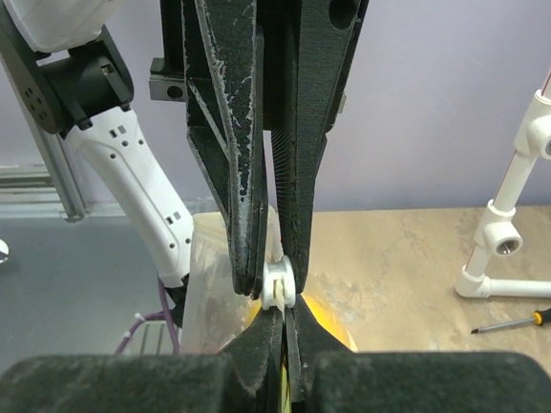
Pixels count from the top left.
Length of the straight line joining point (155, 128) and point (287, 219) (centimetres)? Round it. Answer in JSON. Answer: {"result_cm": 62}
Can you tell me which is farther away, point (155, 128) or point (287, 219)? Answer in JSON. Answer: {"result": "point (155, 128)"}
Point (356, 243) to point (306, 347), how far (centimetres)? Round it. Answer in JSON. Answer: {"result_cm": 64}
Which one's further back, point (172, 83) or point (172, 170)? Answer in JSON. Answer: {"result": "point (172, 170)"}
